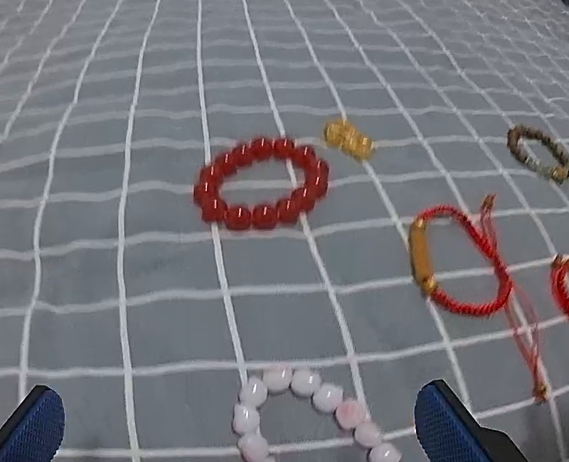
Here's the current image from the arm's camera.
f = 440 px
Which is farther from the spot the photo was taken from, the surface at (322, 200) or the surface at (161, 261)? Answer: Farther: the surface at (322, 200)
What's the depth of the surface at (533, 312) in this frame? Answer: Approximately 0.205 m.
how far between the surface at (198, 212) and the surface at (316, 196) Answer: Roughly 0.065 m in a straight line.
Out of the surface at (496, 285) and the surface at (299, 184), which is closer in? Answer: Going with the surface at (496, 285).
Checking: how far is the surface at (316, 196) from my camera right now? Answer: It's roughly 0.244 m from the lens.
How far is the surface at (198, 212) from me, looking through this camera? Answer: Roughly 0.228 m.
